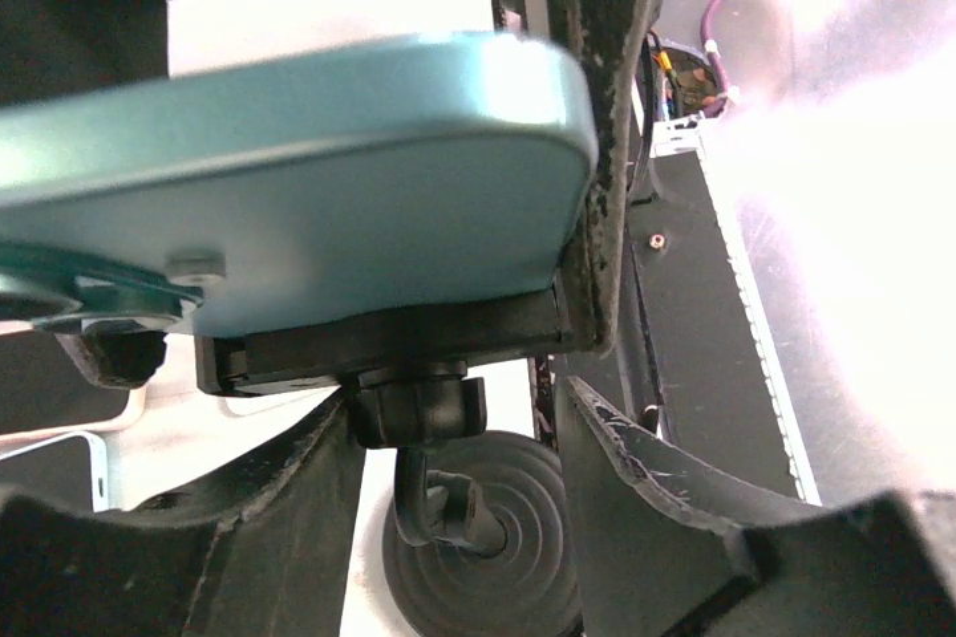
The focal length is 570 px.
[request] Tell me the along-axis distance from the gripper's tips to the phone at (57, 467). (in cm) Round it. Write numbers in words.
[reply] six centimetres
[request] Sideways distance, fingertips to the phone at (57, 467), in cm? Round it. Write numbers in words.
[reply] left by twenty-four centimetres
